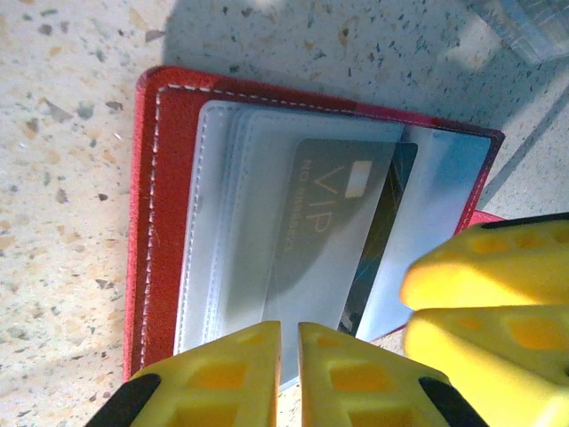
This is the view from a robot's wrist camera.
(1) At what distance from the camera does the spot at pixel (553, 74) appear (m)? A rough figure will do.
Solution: 0.18 m.
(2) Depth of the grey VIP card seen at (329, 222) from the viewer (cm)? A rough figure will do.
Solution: 10 cm.
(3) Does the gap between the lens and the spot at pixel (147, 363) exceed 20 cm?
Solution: No.
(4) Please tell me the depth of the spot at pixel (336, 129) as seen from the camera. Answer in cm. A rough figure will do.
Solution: 9 cm.
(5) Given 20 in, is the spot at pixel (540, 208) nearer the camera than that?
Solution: Yes.
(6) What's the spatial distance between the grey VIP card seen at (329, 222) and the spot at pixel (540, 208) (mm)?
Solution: 261 mm.
